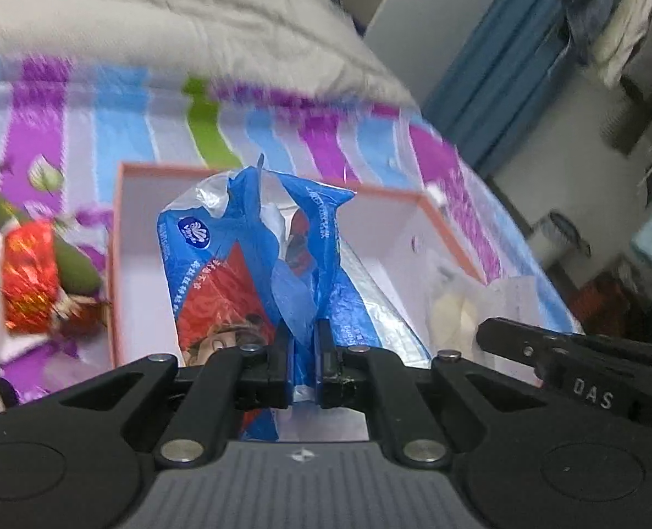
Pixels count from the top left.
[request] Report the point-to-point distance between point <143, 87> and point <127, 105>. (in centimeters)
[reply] 4.1 cm
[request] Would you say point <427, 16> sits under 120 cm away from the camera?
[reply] No
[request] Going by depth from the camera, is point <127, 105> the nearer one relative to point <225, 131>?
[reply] Yes
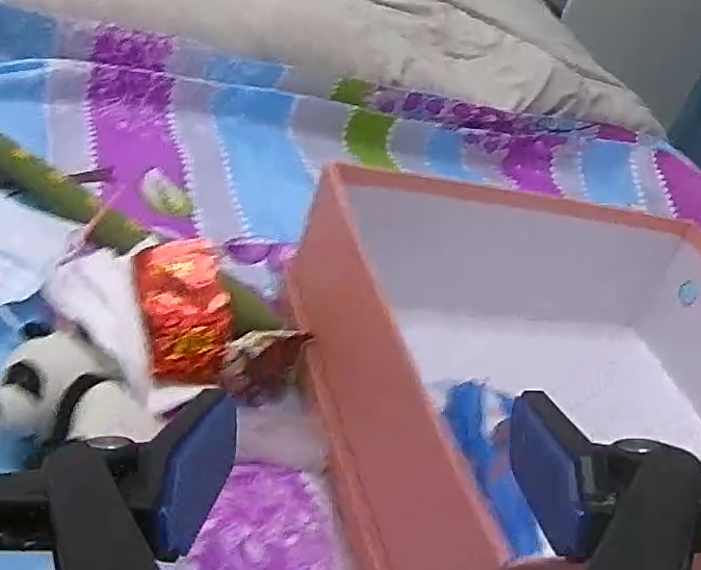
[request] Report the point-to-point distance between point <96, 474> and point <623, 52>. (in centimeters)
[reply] 240.8 cm
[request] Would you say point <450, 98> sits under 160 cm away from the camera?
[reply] Yes
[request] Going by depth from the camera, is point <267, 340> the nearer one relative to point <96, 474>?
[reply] No
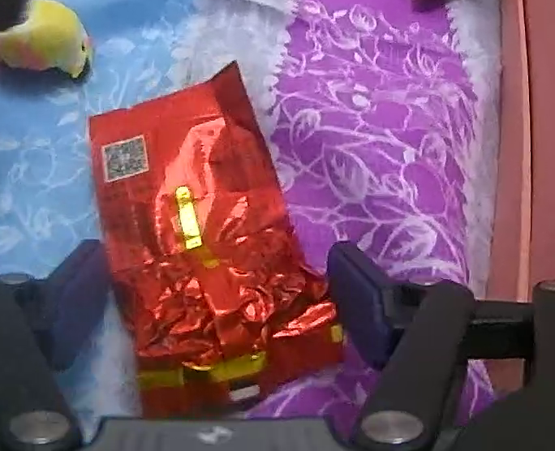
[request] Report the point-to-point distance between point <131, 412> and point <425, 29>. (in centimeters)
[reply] 21.7 cm
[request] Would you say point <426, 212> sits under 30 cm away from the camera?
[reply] Yes
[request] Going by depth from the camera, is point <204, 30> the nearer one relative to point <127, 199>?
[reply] No
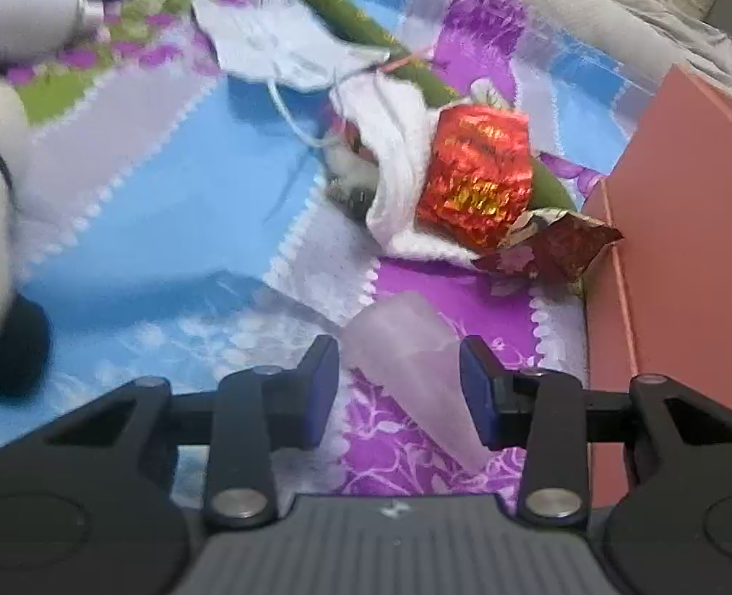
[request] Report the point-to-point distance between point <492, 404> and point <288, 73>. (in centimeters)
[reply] 25.8 cm
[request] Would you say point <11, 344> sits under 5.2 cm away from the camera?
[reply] No
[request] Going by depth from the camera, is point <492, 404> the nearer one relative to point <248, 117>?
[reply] Yes
